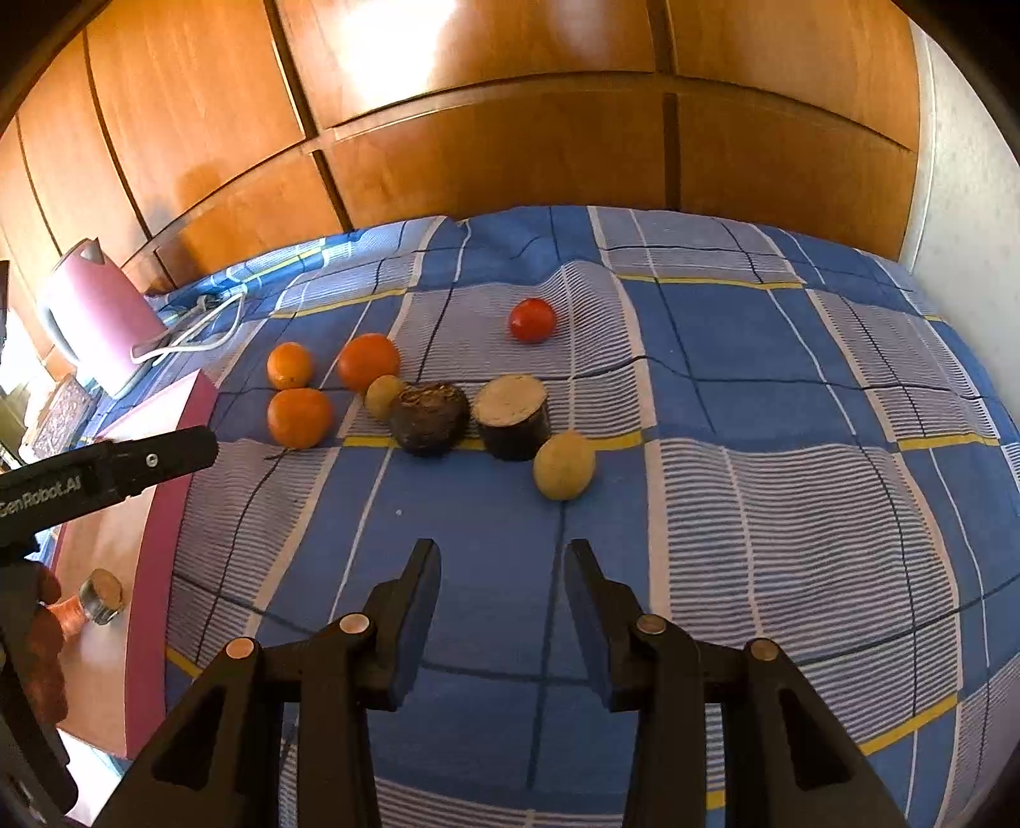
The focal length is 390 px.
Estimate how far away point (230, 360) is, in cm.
30.6
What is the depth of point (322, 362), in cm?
27.4
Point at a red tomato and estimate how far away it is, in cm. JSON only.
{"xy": [533, 320], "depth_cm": 22.9}
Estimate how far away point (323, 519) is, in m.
0.182
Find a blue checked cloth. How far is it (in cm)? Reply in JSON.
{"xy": [809, 455], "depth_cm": 15.2}
